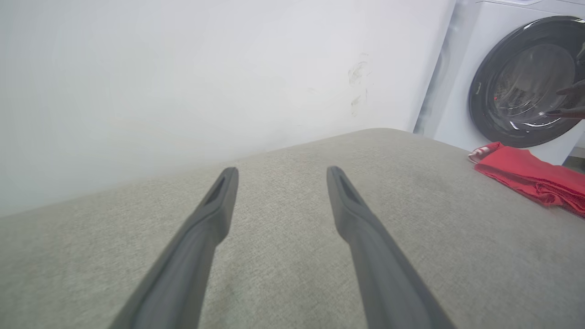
the garment at (530,176) distance to camera - 30.8 centimeters
Euclidean distance the spot at pixel (82,293) to the spot at pixel (435,69) - 129.7 centimeters
dist the spot at pixel (195,263) to the white wall at (183,68) - 42.8 centimeters
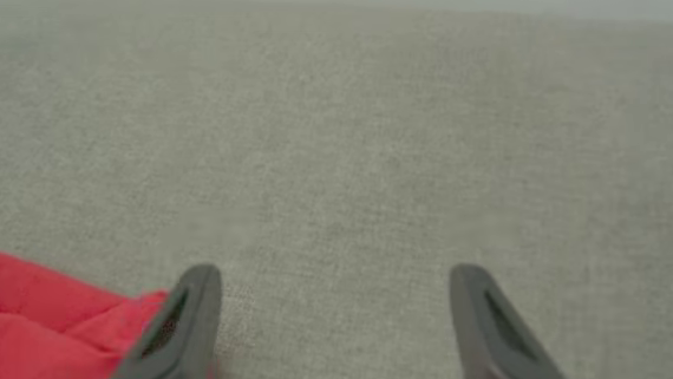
the spot at pixel (453,110) distance to camera - 31.7 centimeters
Euclidean distance the spot at pixel (12,261) to the spot at pixel (142,196) - 6.6 centimeters
dist the spot at pixel (453,110) to the spot at pixel (149,37) - 22.5 centimeters
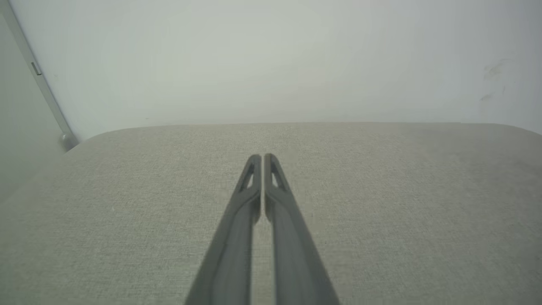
the spot at pixel (479,290) distance to camera - 17.6 centimeters
Euclidean distance the spot at pixel (224,116) to the spot at pixel (352,106) - 41.0 centimeters
dist the spot at pixel (117,43) to the spot at pixel (432,217) - 77.5 centimeters
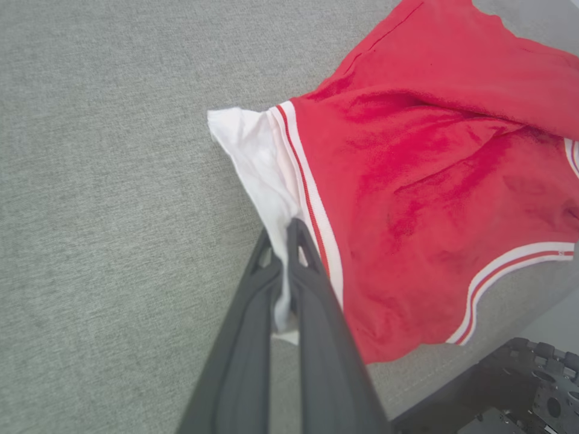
the white sleeve at (248,144) distance to camera - 14.4 centimeters
Euclidean distance the spot at pixel (170,256) to the white sleeve at (248,144) - 7.7 centimeters
dist the spot at pixel (433,219) to the spot at pixel (154,134) - 19.4 centimeters
